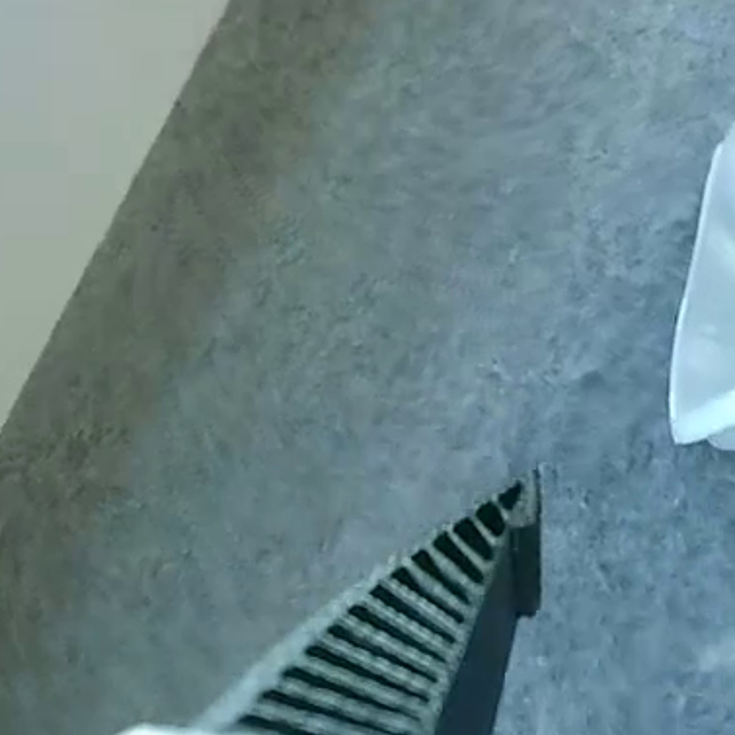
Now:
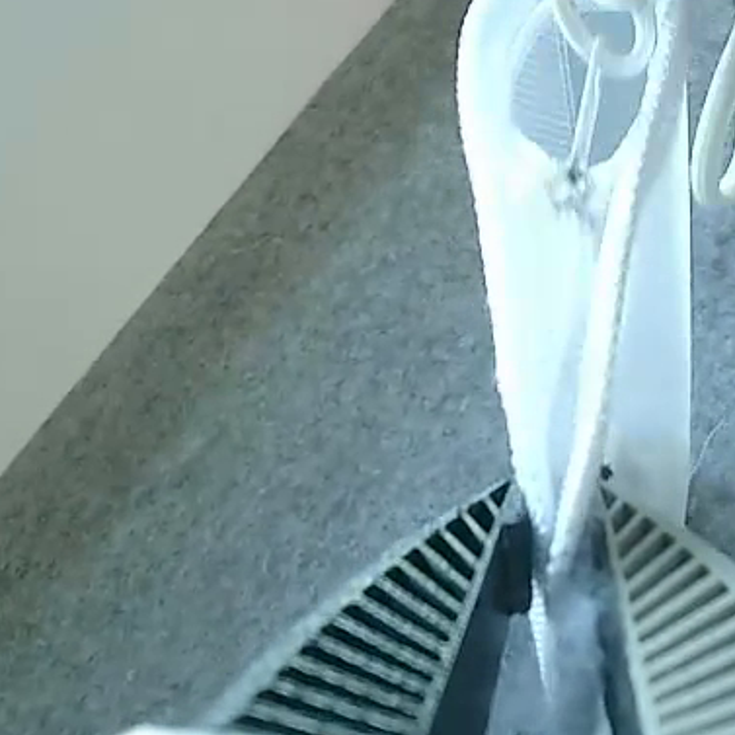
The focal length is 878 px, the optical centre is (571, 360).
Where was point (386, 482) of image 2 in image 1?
[450, 333]
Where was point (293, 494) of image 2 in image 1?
[358, 346]
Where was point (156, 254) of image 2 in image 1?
[157, 91]
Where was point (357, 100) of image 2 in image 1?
out of view
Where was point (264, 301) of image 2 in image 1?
[284, 142]
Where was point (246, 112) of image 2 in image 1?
out of view
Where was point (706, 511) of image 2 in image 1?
out of view
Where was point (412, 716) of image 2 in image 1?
on the gripper
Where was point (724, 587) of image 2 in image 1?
on the gripper
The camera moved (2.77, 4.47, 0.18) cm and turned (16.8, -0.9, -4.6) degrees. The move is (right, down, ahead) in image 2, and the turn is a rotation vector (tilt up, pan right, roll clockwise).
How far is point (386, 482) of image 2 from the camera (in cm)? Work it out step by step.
Same point in image 1: (450, 333)
Lens distortion: small
Without the rotation = (450, 333) rotated by (-16.8, 0.9, 4.6) degrees = (452, 586)
Disparity in y = 586 - 482 = 104 px
Pixels from centre = 586 - 360 = 226 px
Depth = (focal length * move down - pixels from centre * move ahead) / disparity = (878 * 4.47 - 226 * 0.18) / 104 = (3924.66 - 40.68) / 104 = 3883.98 / 104 = 37.3 cm
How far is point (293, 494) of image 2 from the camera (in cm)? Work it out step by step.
Same point in image 1: (358, 346)
Lens distortion: small
Without the rotation = (358, 346) rotated by (-16.8, 0.9, 4.6) degrees = (356, 592)
Disparity in y = 592 - 494 = 98 px
Pixels from centre = 592 - 360 = 232 px
Depth = (focal length * move down - pixels from centre * move ahead) / disparity = (878 * 4.47 - 232 * 0.18) / 98 = (3924.66 - 41.76) / 98 = 3882.9 / 98 = 39.6 cm
